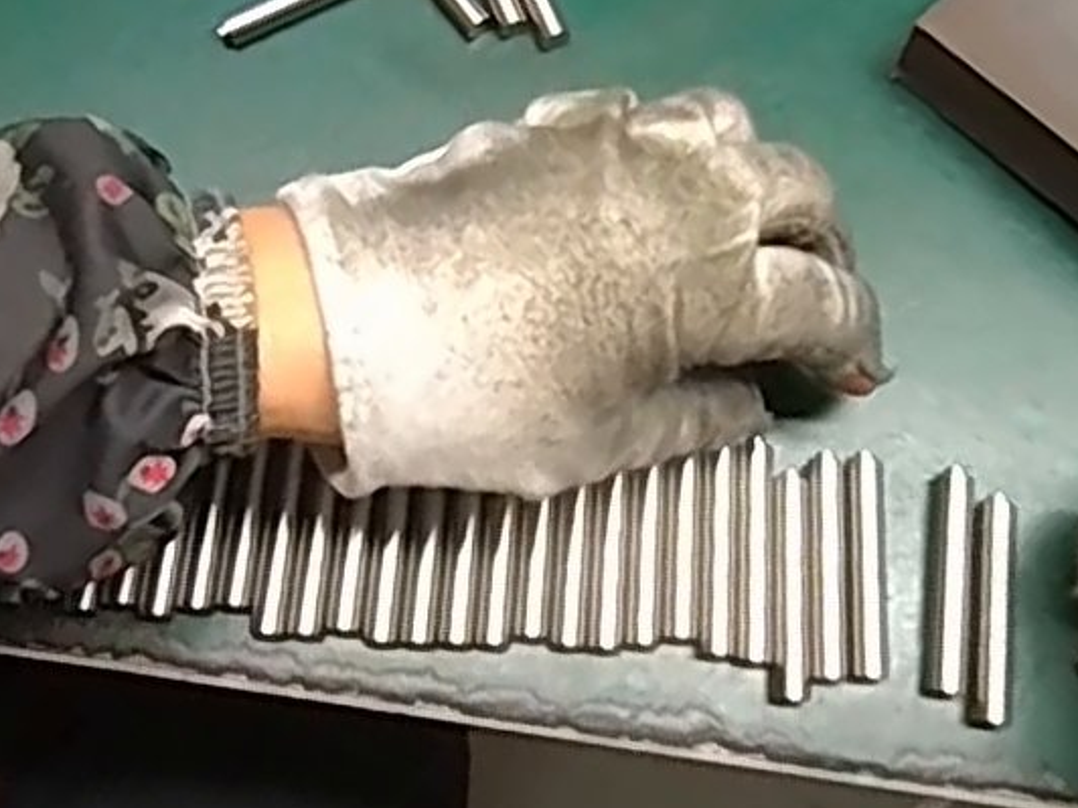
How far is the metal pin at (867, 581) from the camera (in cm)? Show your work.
Edges: (863, 451), (869, 683)
Physical size: about 5.1 cm
Size in pixels = sqrt((869 - 863)^2 + (683 - 451)^2) = 232 px
Focal length: about 1320 px
Distance from the camera = focal length * physical size / size in pixels = 1320 * 5.1 / 232 = 29.0 cm
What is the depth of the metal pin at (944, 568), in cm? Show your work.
Edges: (951, 466), (941, 699)
Physical size: about 5.1 cm
Size in pixels = sqrt((951 - 941)^2 + (699 - 466)^2) = 233 px
Distance from the camera = focal length * physical size / size in pixels = 1320 * 5.1 / 233 = 28.9 cm
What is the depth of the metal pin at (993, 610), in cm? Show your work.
Edges: (996, 493), (987, 728)
Physical size: about 5.1 cm
Size in pixels = sqrt((996 - 987)^2 + (728 - 493)^2) = 235 px
Distance from the camera = focal length * physical size / size in pixels = 1320 * 5.1 / 235 = 28.6 cm
